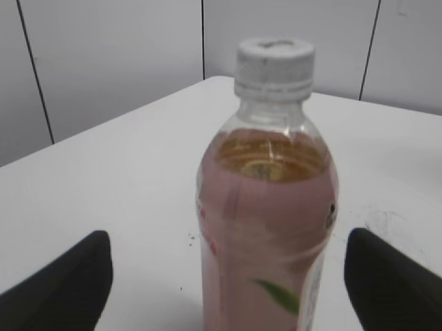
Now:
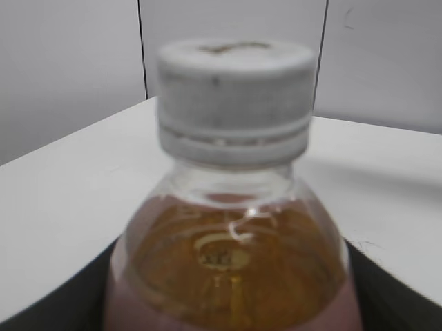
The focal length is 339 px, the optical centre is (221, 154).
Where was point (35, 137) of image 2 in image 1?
[110, 107]
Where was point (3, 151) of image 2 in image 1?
[85, 117]
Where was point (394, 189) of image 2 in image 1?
[427, 171]
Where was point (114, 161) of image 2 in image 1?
[175, 131]
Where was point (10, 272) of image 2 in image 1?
[101, 205]
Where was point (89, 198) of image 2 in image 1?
[156, 158]
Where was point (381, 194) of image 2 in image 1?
[413, 174]
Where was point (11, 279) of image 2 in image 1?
[101, 210]
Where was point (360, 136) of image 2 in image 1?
[403, 122]
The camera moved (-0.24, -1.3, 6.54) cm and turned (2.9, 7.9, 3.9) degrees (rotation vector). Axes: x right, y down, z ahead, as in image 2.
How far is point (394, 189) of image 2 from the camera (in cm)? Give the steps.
Same point in image 1: (427, 171)
Lens distortion: small
With the camera's turn undone = (427, 171) rotated by (-2.9, -7.9, -3.9) degrees = (369, 175)
Parallax in x = 369 - 394 = -25 px
Pixels from centre = 369 - 221 = 148 px
Depth = (focal length * move right - pixels from centre * move ahead) / parallax = (339 * (-0.24) - 148 * 6.54) / (-25) = (-81.36 - 967.92) / (-25) = -1049.28 / (-25) = 42.0 cm
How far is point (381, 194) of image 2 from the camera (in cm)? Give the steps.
Same point in image 1: (413, 174)
Lens distortion: small
With the camera's turn undone = (413, 174) rotated by (-2.9, -7.9, -3.9) degrees = (357, 179)
Parallax in x = 357 - 381 = -24 px
Pixels from centre = 357 - 221 = 136 px
Depth = (focal length * move right - pixels from centre * move ahead) / parallax = (339 * (-0.24) - 136 * 6.54) / (-24) = (-81.36 - 889.44) / (-24) = -970.8 / (-24) = 40.4 cm
